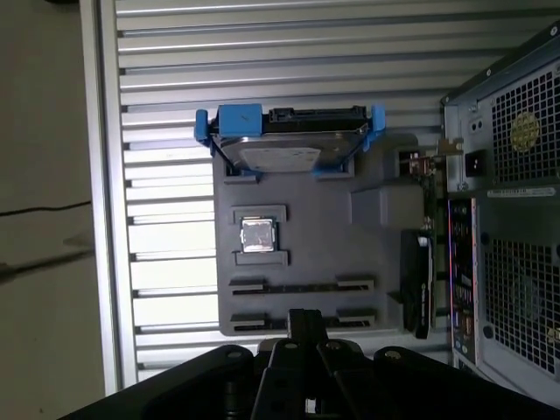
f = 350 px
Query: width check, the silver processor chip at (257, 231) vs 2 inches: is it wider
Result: nope
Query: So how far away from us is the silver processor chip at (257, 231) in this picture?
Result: ~35.1 centimeters
